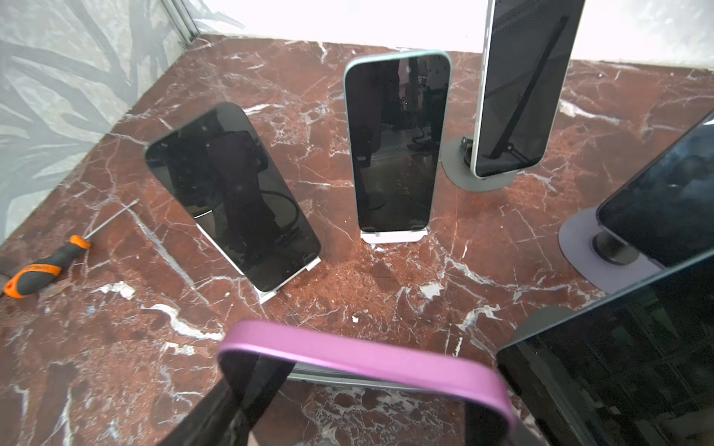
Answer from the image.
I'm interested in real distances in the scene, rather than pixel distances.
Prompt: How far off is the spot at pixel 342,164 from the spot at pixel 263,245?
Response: 15cm

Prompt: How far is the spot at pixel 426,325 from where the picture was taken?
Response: 23cm

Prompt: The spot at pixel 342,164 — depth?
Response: 33cm

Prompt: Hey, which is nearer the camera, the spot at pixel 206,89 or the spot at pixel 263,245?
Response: the spot at pixel 263,245

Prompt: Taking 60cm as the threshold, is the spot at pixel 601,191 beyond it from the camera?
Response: no

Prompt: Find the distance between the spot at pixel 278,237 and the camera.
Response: 23cm

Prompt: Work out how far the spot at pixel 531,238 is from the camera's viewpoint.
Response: 25cm

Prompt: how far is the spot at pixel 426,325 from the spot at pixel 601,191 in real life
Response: 23cm

